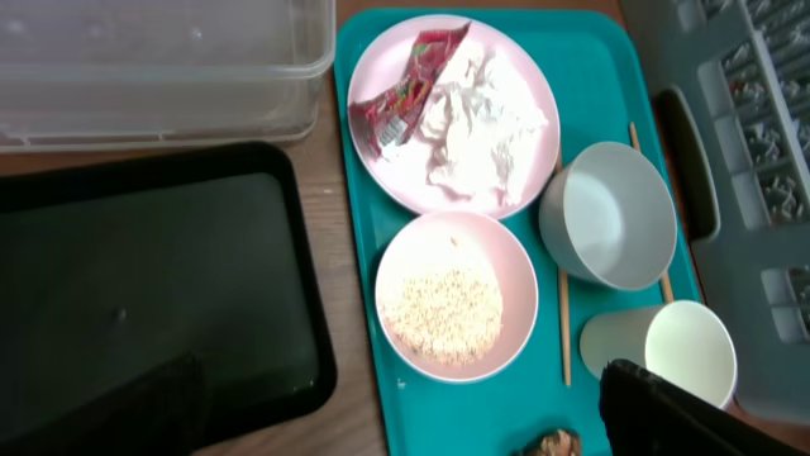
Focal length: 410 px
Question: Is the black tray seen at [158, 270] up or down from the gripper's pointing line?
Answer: Down

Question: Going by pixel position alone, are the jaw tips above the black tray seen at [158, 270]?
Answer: Nope

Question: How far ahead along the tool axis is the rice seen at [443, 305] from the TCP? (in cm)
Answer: 19 cm

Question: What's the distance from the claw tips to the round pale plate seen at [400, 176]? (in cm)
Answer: 25 cm

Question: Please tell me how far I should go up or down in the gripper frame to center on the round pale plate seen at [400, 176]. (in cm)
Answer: 4 cm down

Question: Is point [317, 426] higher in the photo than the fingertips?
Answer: Nope

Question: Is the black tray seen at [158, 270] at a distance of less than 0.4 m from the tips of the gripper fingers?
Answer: Yep

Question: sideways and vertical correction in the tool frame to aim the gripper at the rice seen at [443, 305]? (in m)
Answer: 0.03 m right, 0.12 m down

